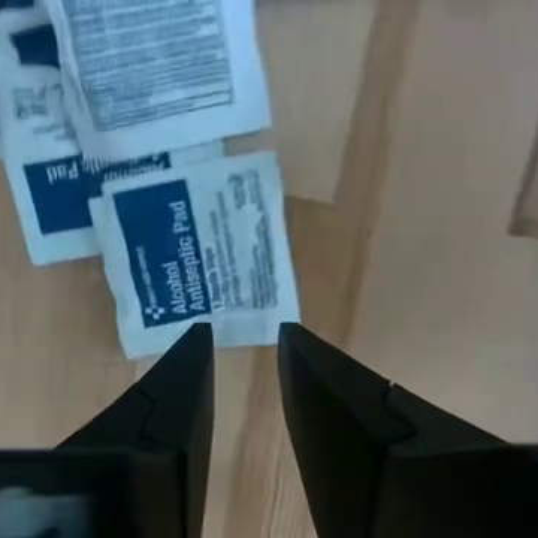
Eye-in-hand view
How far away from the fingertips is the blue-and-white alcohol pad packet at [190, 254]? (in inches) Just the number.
1.3

